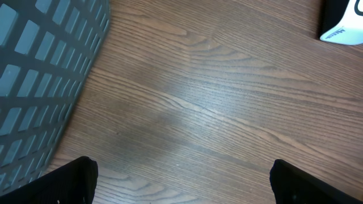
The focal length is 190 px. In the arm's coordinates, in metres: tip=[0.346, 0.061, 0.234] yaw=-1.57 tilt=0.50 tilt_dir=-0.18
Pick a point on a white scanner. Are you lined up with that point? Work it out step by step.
White scanner: at (343, 25)
Where the gripper would land: (167, 125)
Error right in the image ≈ 0.298 m
Error up in the image ≈ 0.176 m
Image right, in the arm's axes = (cos(yaw), sin(yaw)) = (cos(-1.57), sin(-1.57)) = (0.001, -1.000)
Image up, in the arm's axes = (-sin(yaw), cos(yaw)) = (1.000, 0.001)
Move = error right × image right + error up × image up = 0.298 × (0.001, -1.000) + 0.176 × (1.000, 0.001) = (0.176, -0.298) m
New position = tip + move = (0.346, 0.061) + (0.176, -0.298) = (0.522, -0.237) m
Distance to move = √(0.176² + (-0.298)²) = 0.346 m
Lined up (within 0.02 m)? 0.346 ≥ 0.02, so no
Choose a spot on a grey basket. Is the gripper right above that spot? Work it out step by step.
Grey basket: at (39, 74)
Where the gripper would land: (167, 125)
Error right in the image ≈ -0.127 m
Error up in the image ≈ 0.061 m
Image right, in the arm's axes = (cos(yaw), sin(yaw)) = (cos(-1.57), sin(-1.57)) = (0.001, -1.000)
Image up, in the arm's axes = (-sin(yaw), cos(yaw)) = (1.000, 0.001)
Move = error right × image right + error up × image up = -0.127 × (0.001, -1.000) + 0.061 × (1.000, 0.001) = (0.061, 0.127) m
New position = tip + move = (0.346, 0.061) + (0.061, 0.127) = (0.407, 0.188) m
Distance to move = √(0.061² + 0.127²) = 0.141 m
Lined up (within 0.02 m)? 0.141 ≥ 0.02, so no
